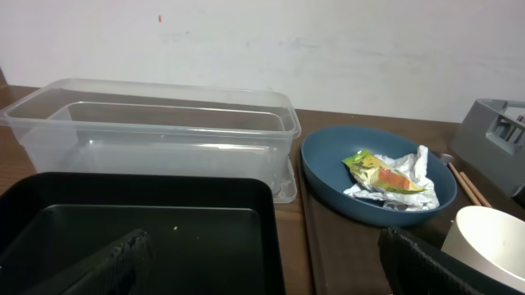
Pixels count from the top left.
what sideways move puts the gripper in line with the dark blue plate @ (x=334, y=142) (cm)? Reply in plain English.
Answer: About 11.4 centimeters right.
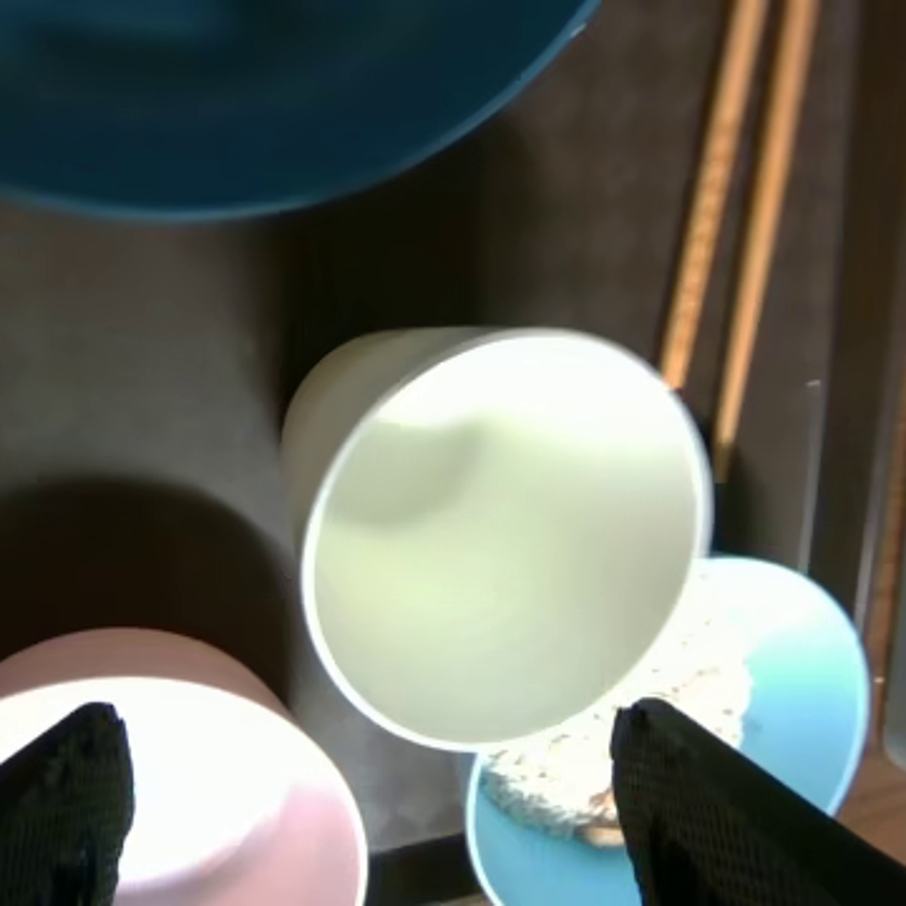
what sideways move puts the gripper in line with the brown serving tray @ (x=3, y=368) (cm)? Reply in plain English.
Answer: About 8.4 centimeters left.
